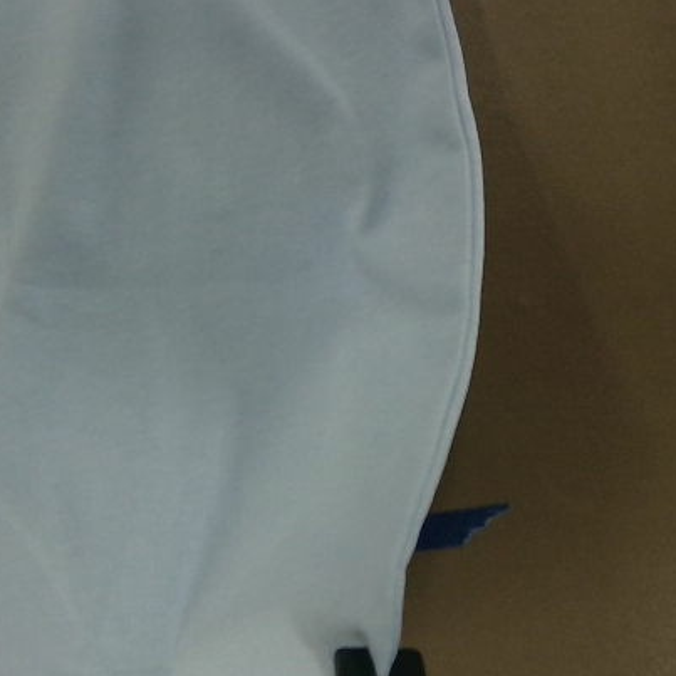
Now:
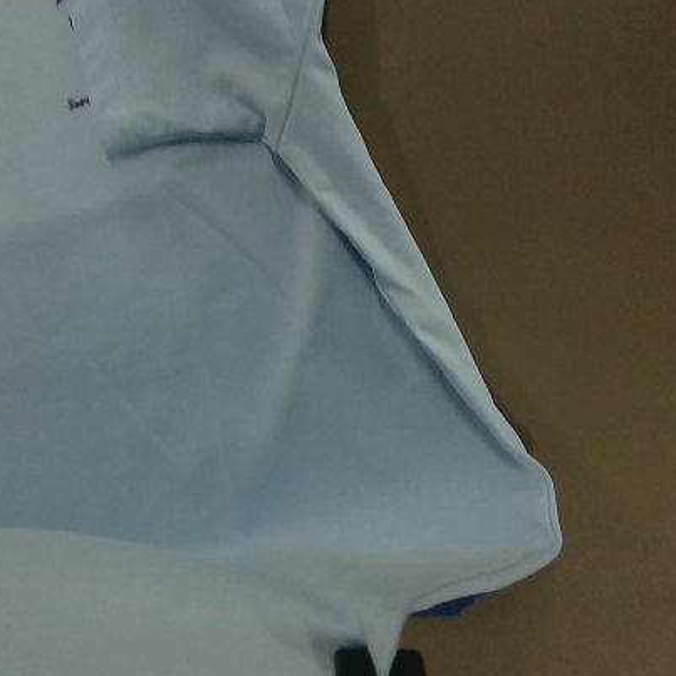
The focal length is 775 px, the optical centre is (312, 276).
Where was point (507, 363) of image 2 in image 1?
[543, 144]
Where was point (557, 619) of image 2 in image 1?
[617, 554]
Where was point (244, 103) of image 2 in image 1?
out of view
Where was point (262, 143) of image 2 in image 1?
out of view
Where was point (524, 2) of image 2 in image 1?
out of view
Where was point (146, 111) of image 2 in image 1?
out of view
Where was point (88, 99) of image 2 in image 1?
out of view
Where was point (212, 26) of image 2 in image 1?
out of view
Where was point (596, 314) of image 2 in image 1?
out of view
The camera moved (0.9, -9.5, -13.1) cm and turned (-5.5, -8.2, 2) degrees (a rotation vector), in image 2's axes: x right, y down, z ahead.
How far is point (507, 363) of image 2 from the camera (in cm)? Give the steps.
Same point in image 1: (543, 144)
Lens distortion: small
Without the rotation = (543, 144) rotated by (5.5, 8.2, -2) degrees = (670, 45)
Parallax in y = 45 − 363 = -318 px
Pixels from centre = 45 − 276 = -231 px
Depth = (focal length × move down − pixels from centre × move ahead) / parallax = (775 × (-9.5) − (-231) × (-13.1)) / (-318) = (-7362.5 − 3026.1) / (-318) = -10388.6 / (-318) = 32.7 cm
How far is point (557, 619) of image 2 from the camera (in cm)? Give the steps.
Same point in image 1: (617, 554)
Lens distortion: small
Without the rotation = (617, 554) rotated by (5.5, 8.2, -2) degrees = (751, 476)
Parallax in x = 751 − 557 = 194 px
Pixels from centre = 751 − 312 = 439 px
Depth = (focal length × move right − pixels from centre × move ahead) / parallax = (775 × 0.9 − 439 × (-13.1)) / 194 = (697.5 − (-5750.9)) / 194 = 6448.4 / 194 = 33.2 cm
